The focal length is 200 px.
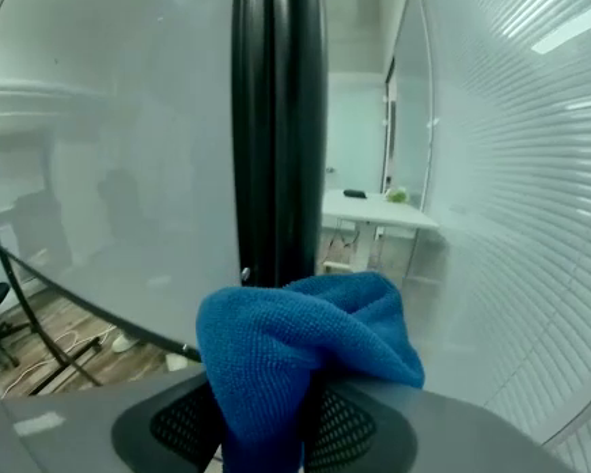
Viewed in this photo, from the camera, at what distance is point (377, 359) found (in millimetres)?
75

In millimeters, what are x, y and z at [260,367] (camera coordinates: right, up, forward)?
(-11, -44, 59)

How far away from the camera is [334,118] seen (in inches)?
98.68

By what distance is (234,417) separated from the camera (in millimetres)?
60

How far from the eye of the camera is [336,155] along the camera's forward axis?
8.694 ft

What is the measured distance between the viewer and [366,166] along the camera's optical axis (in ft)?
8.55

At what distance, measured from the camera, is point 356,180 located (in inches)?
105.63

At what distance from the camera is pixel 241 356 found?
0.06 meters

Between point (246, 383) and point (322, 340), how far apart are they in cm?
3.2

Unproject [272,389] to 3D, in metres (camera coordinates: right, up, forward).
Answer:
(-0.007, -0.054, 0.060)

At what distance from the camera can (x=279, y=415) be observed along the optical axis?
0.205 ft

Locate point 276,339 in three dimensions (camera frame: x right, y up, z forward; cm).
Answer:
(-0.6, -3.6, 6.7)

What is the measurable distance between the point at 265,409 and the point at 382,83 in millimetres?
3115

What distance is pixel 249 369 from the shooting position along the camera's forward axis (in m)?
0.06
